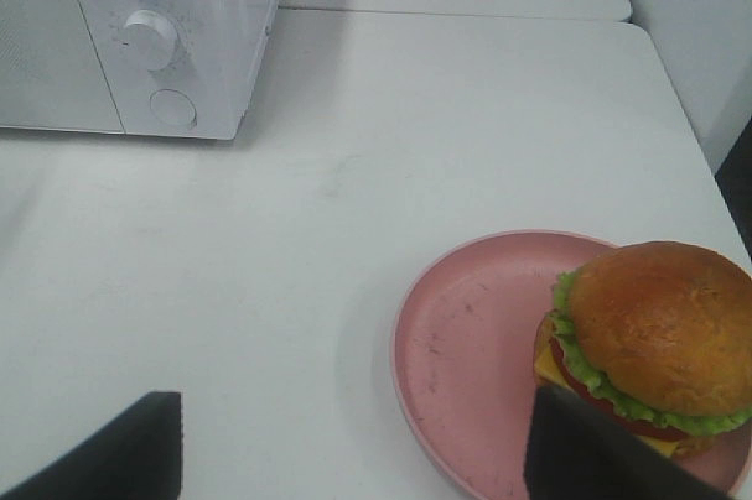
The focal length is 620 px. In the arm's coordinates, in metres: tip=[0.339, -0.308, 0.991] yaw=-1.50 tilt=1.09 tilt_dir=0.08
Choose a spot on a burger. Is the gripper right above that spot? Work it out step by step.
Burger: pixel (659, 340)
Spot straight below the gripper: below the image
Error right in the image ≈ 0.152 m
Error up in the image ≈ 0.119 m
Image right, in the arm's axes = (cos(yaw), sin(yaw)) = (cos(-1.50), sin(-1.50)) = (0.071, -0.997)
Image up, in the arm's axes = (-sin(yaw), cos(yaw)) = (0.997, 0.071)
Move = error right · image right + error up · image up = 0.152 · (0.071, -0.997) + 0.119 · (0.997, 0.071) = (0.129, -0.143) m
Goal = tip + move = (0.339, -0.308) + (0.129, -0.143) = (0.468, -0.451) m
Length of the move = √(0.129² + (-0.143)²) = 0.193 m
Lined up (within 0.02 m)? 0.193 ≥ 0.02, so no
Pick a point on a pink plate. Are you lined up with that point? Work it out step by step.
Pink plate: pixel (467, 359)
Spot straight below the gripper: below the image
Error right in the image ≈ 0.077 m
Error up in the image ≈ 0.164 m
Image right, in the arm's axes = (cos(yaw), sin(yaw)) = (cos(-1.50), sin(-1.50)) = (0.071, -0.997)
Image up, in the arm's axes = (-sin(yaw), cos(yaw)) = (0.997, 0.071)
Move = error right · image right + error up · image up = 0.077 · (0.071, -0.997) + 0.164 · (0.997, 0.071) = (0.169, -0.065) m
Goal = tip + move = (0.339, -0.308) + (0.169, -0.065) = (0.508, -0.373) m
Length of the move = √(0.169² + (-0.065)²) = 0.181 m
Lined up (within 0.02 m)? 0.181 ≥ 0.02, so no
